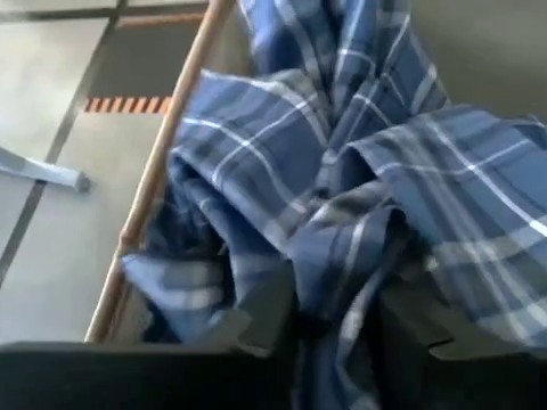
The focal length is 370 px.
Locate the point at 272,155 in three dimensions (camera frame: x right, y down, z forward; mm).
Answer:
(0, -15, 109)

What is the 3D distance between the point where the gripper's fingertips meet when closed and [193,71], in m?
0.136

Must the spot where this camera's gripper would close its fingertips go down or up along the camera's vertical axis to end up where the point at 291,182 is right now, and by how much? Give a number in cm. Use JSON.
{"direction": "up", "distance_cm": 2.6}

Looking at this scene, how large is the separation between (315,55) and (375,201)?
0.204 feet

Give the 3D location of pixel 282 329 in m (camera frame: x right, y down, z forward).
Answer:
(0.002, 0.022, 0.064)

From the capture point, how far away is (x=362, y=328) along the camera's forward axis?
84 mm

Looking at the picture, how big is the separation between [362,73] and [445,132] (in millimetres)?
32

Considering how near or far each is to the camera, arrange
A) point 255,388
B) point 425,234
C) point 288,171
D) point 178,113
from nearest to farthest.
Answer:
point 255,388, point 425,234, point 288,171, point 178,113

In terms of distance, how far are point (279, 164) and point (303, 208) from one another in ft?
0.049

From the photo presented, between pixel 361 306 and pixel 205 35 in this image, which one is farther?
pixel 205 35

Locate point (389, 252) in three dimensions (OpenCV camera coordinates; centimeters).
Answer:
(2.7, 1.1, 8.5)

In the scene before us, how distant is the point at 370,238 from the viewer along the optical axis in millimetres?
82

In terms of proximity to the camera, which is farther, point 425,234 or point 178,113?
point 178,113

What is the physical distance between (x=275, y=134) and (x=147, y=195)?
9.0 centimetres

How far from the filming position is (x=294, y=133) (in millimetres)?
111

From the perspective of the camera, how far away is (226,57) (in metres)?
0.204

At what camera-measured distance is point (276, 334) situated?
2.40 inches

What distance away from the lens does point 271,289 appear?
79 millimetres

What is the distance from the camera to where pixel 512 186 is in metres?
0.098

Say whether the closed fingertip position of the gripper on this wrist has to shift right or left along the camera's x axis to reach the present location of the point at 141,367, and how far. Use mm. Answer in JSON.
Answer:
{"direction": "left", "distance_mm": 29}

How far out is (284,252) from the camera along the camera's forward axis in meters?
0.098

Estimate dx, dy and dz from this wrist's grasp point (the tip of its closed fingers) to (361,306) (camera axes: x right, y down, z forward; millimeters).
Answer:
(3, 2, -29)

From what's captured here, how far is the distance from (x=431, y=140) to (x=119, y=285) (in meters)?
0.139

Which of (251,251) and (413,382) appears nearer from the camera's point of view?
(413,382)

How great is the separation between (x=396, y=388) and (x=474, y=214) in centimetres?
5.0

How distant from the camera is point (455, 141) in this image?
0.106 metres

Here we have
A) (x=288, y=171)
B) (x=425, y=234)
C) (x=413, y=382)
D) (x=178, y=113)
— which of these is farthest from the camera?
(x=178, y=113)
